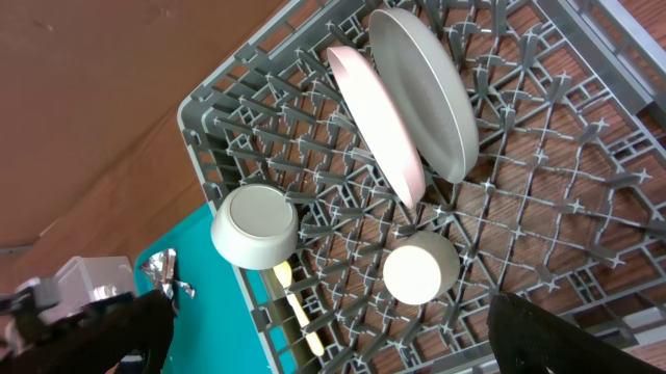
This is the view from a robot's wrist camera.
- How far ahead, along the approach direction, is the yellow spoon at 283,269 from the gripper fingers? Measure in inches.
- The yellow spoon at 283,269 is 12.1 inches ahead.
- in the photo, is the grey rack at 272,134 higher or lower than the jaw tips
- The grey rack at 272,134 is higher in the photo.
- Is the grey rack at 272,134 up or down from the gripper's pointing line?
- Go down.
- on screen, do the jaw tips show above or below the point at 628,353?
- In the photo, the jaw tips are above the point at 628,353.
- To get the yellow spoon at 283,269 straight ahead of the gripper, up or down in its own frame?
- Move the gripper down.
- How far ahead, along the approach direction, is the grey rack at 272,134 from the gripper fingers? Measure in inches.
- The grey rack at 272,134 is 16.9 inches ahead.
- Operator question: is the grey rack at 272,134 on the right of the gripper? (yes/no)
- No.
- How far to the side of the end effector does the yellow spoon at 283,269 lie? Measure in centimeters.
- Something like 6.7 centimeters left.
